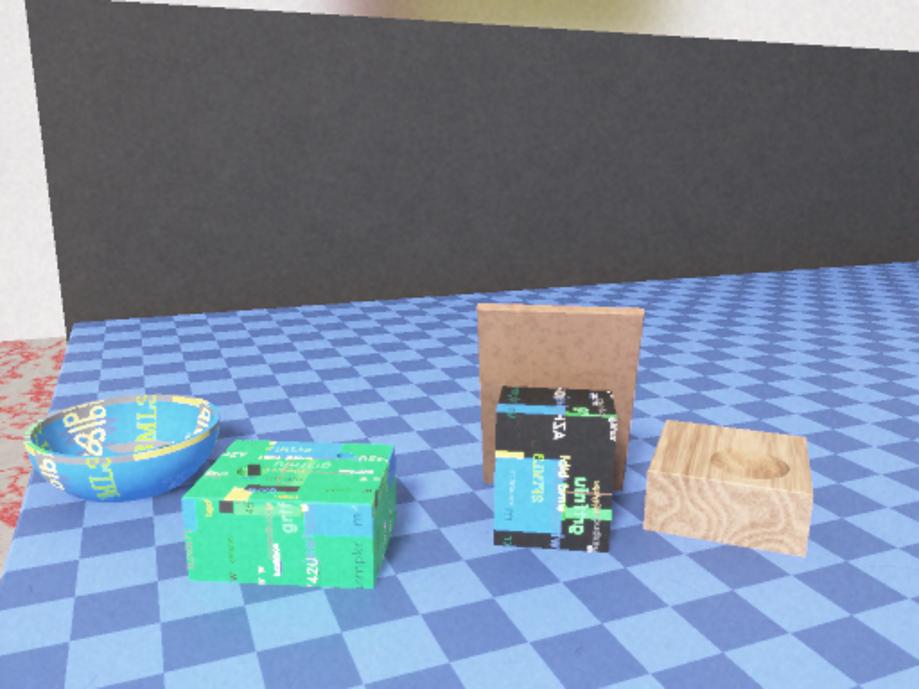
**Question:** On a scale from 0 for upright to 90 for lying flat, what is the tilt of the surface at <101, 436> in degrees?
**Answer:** 34°

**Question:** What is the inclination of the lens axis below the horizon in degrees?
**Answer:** 15°

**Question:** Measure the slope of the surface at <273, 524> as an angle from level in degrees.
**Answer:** 90°

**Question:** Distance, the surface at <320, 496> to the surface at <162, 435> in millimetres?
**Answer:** 152 mm

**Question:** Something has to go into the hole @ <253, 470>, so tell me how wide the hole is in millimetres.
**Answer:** 12 mm

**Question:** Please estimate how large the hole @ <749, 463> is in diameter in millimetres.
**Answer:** 29 mm

